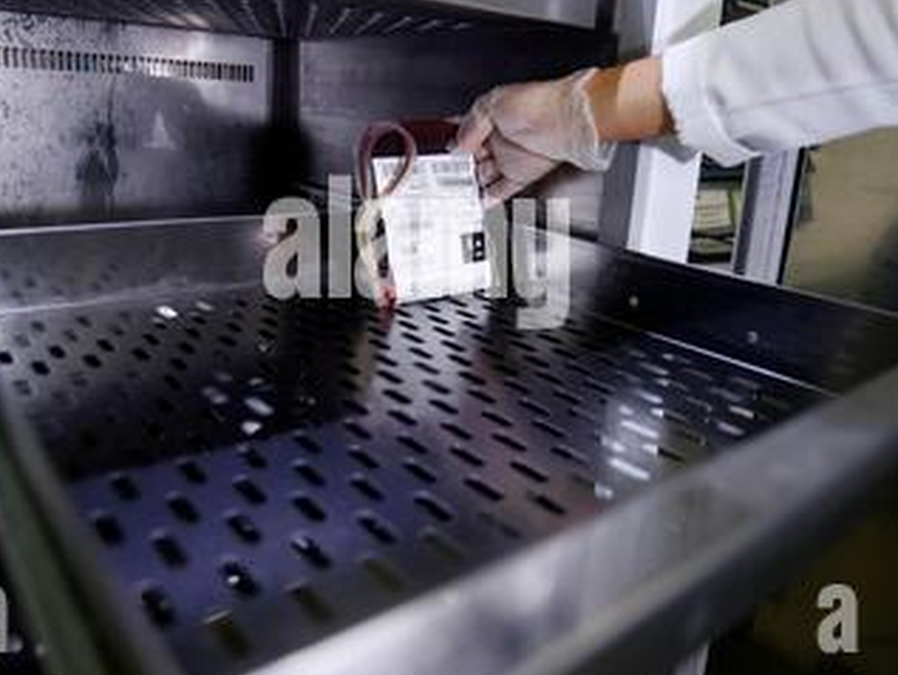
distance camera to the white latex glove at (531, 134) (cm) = 69.8
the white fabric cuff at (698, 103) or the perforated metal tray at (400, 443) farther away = white fabric cuff
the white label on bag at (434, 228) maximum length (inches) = 4.2
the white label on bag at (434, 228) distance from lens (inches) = 26.7
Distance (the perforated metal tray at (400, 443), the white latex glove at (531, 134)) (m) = 0.324
